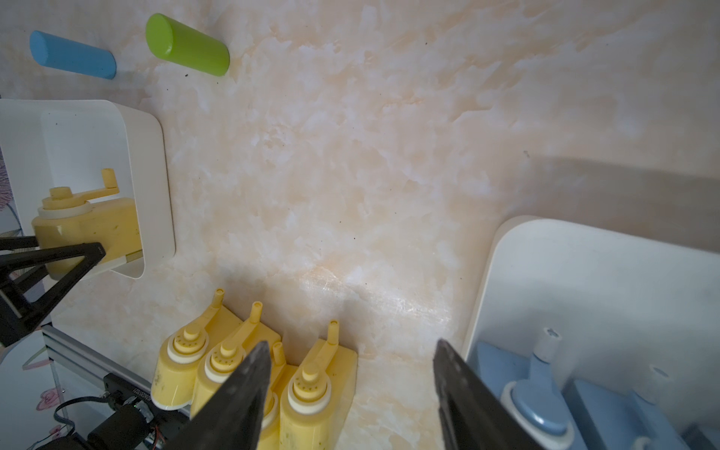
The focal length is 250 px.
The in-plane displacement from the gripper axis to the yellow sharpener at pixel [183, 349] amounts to 16 centimetres left and 13 centimetres down.
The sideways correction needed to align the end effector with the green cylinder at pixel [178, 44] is 14 centimetres left.
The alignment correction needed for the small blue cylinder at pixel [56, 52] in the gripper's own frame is 30 centimetres left and 11 centimetres up.
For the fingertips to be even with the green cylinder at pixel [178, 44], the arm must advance 17 centimetres.
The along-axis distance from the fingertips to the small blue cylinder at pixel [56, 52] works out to 23 centimetres.
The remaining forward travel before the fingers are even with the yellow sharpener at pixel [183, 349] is 10 centimetres.
